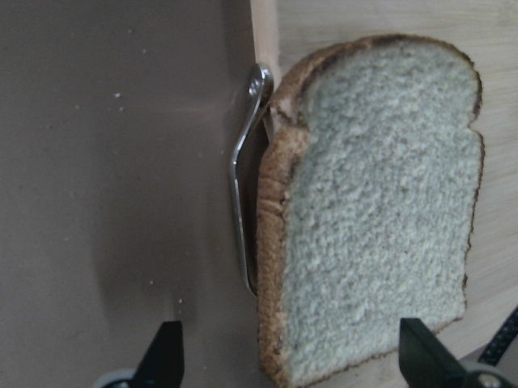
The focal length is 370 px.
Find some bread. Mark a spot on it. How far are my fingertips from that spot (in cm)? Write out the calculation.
Where the fingertips would meet: pixel (289, 332), depth ≈ 16.0 cm
Bread: pixel (371, 169), depth ≈ 14.3 cm
Forward = object depth - fingertip depth = 14.3 - 16.0 = -1.7 cm
Right of the fingertips ≈ 3.0 cm
Down from the fingertips ≈ -6.9 cm
Distance = √(forward² + right² + down²) = √((-1.7)² + 3.0² + (-6.9)²) = 7.7 cm
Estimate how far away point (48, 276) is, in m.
0.127
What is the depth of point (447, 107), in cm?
15.3
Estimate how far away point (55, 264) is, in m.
0.127
